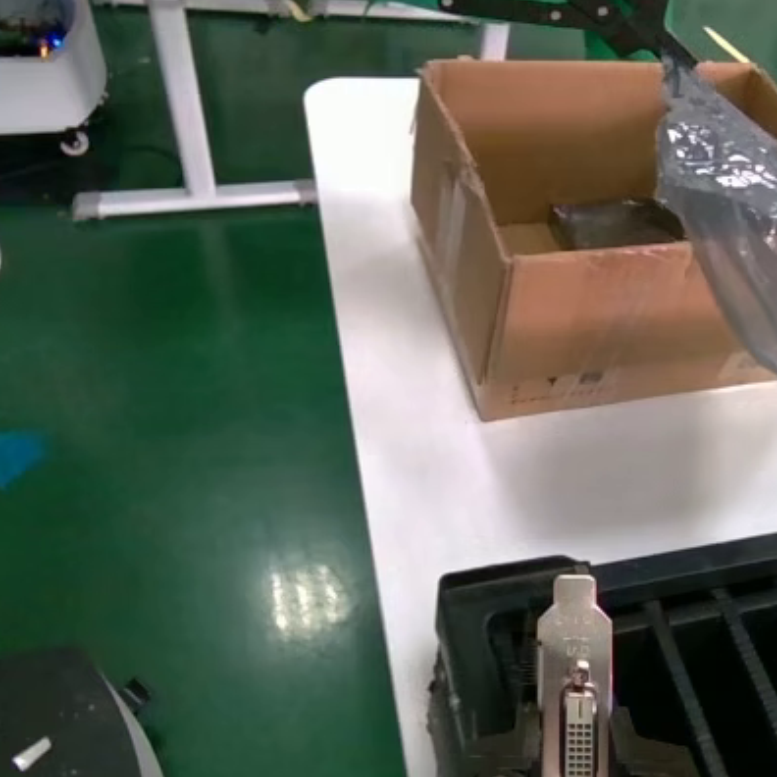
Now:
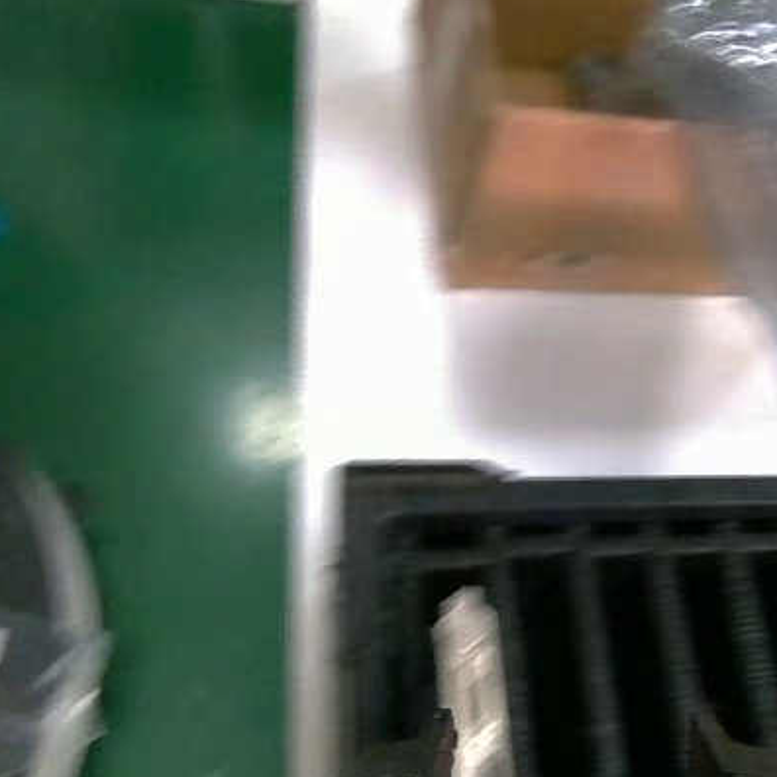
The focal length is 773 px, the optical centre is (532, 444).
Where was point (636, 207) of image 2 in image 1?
[638, 321]
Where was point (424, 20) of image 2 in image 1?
[418, 200]
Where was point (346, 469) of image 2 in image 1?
[443, 583]
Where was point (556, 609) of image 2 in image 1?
[648, 681]
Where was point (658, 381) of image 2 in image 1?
[686, 471]
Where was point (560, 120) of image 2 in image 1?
[563, 261]
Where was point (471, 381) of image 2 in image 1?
[519, 499]
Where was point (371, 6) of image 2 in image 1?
[370, 198]
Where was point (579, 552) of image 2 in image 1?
[659, 624]
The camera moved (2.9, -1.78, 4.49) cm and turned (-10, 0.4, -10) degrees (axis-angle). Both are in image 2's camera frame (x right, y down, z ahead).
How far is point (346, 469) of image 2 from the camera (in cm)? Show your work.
Match in image 1: (443, 583)
Lens distortion: small
With the camera's turn undone = (443, 583) rotated by (10, -0.4, 10) degrees = (428, 430)
Shift in x = 428 - 346 = 82 px
Pixels from centre = 428 - 532 = -104 px
Depth = (focal length · move right - pixels from centre · move ahead) / shift = (773 · 2.9 - (-104) · 4.49) / 82 = (2241.7 - (-466.96)) / 82 = 2708.66 / 82 = 33.0 cm
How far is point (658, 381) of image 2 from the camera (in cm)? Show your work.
Match in image 1: (686, 471)
Lens distortion: small
With the camera's turn undone = (686, 471) rotated by (10, -0.4, 10) degrees = (686, 362)
Shift in x = 686 - 658 = 28 px
Pixels from centre = 686 - 532 = 154 px
Depth = (focal length · move right - pixels from centre · move ahead) / shift = (773 · 2.9 - 154 · 4.49) / 28 = (2241.7 - 691.46) / 28 = 1550.24 / 28 = 55.4 cm
